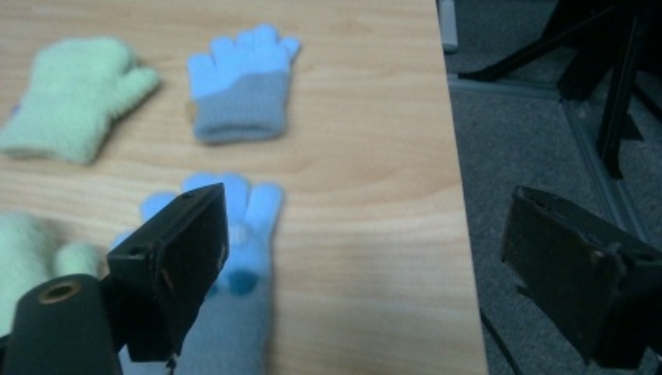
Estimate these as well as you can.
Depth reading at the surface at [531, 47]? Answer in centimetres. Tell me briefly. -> About 110.4 centimetres.
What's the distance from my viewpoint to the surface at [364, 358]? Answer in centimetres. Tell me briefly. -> Close to 15.1 centimetres.
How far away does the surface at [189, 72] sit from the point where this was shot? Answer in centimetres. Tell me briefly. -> About 26.2 centimetres from the camera.
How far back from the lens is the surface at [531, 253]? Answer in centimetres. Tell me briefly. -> Depth: 8.0 centimetres.
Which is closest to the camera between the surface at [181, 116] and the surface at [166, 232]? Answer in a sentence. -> The surface at [166, 232] is closer to the camera.
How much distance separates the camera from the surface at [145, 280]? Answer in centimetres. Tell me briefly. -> About 6.2 centimetres from the camera.
